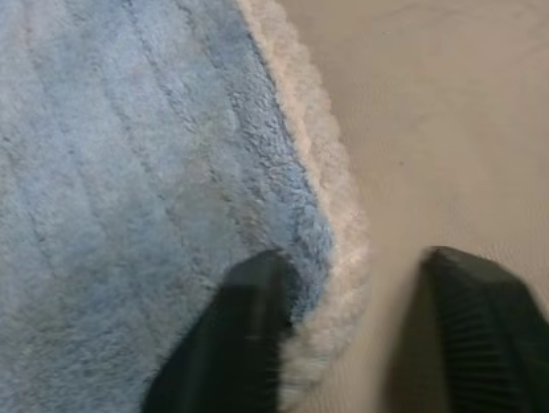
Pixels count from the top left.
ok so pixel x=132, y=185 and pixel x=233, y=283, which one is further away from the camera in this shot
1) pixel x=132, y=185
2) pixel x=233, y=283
1) pixel x=132, y=185
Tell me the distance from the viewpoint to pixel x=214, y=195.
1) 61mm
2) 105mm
2) 105mm
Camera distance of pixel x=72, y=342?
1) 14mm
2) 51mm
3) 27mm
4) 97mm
4) 97mm
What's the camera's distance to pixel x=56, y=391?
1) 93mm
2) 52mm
1) 93mm
